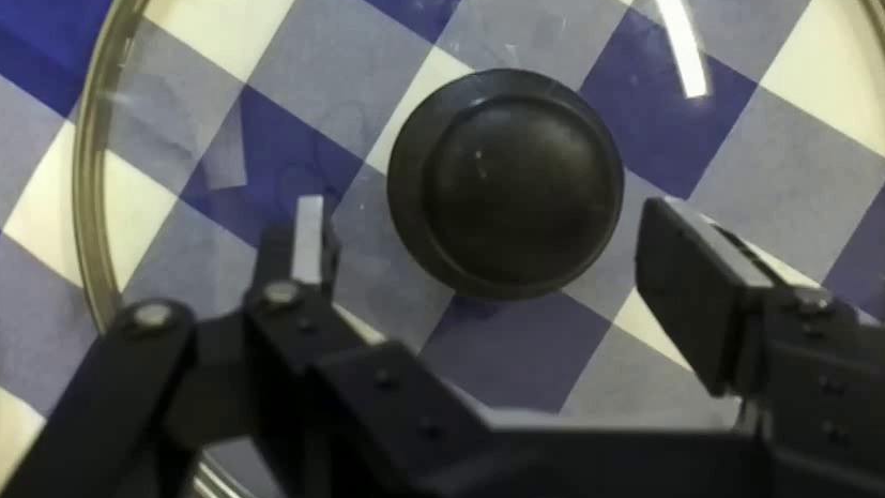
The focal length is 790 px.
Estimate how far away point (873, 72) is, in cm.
22.7
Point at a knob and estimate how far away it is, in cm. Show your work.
Location: (506, 184)
Edges: (426, 97), (583, 273)
Size in pixels = √((583 − 426)² + (273 − 97)²) = 236 px
Real size ≈ 5.6 cm
Depth = focal length × real size / size in pixels = 790 × 5.6 / 236 = 18.7 cm
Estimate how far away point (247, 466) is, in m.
0.24
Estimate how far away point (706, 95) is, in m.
0.23
